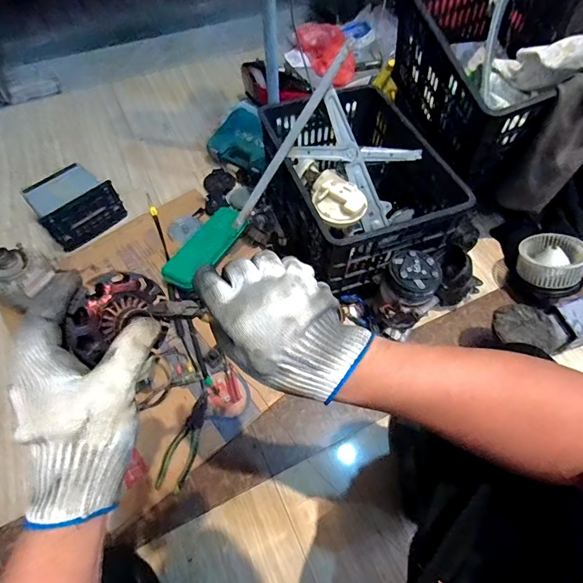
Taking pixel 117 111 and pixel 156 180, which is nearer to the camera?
pixel 156 180

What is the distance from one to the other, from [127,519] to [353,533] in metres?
0.435

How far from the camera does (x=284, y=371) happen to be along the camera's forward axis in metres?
0.285

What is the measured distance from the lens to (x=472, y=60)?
3.492ft

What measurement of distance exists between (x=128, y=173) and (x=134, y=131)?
0.229 meters

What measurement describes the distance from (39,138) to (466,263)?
1553 millimetres

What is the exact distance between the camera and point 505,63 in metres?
0.932

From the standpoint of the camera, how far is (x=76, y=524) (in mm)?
228

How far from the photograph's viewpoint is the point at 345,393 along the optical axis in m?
0.292

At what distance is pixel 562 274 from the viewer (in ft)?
3.020

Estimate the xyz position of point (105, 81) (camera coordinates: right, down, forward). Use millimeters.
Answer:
(-780, -880, 1558)

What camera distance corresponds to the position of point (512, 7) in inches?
39.13

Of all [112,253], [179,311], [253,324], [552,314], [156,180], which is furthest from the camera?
[156,180]

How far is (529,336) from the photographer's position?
0.791m

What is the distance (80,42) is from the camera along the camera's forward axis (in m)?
2.100

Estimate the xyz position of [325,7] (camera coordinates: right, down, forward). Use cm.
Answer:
(15.8, -133.0, 173.9)

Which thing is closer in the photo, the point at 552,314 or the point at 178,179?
the point at 552,314

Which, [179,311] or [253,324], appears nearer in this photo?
[253,324]

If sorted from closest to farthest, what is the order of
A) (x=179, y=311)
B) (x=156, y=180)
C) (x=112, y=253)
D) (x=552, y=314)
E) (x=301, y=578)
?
(x=179, y=311) → (x=301, y=578) → (x=552, y=314) → (x=112, y=253) → (x=156, y=180)

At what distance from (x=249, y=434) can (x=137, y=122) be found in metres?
1.214

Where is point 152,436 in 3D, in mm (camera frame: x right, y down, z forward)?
(-296, 308, 788)

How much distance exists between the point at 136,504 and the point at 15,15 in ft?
8.455

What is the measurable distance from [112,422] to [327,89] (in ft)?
2.572
